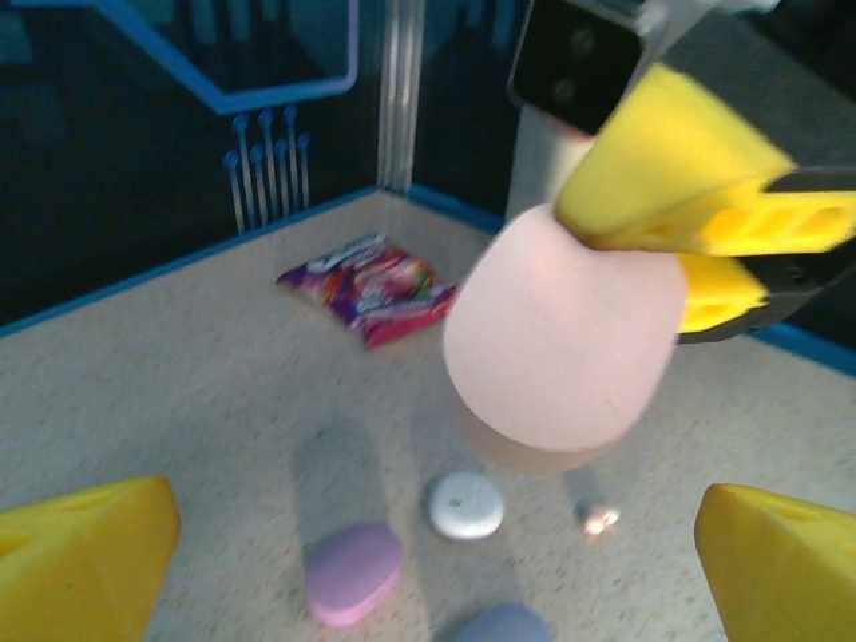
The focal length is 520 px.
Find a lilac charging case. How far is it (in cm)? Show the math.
Pixel: (355, 571)
Edge pixels: (310, 611), (396, 535)
Size in pixels = √((396 - 310)² + (611 - 535)²) = 115 px
Real size ≈ 6.1 cm
Distance from the camera = focal length × real size / size in pixels = 520 × 6.1 / 115 = 27.6 cm
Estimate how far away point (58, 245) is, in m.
0.494
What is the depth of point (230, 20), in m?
0.540
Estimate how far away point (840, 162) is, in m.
0.093
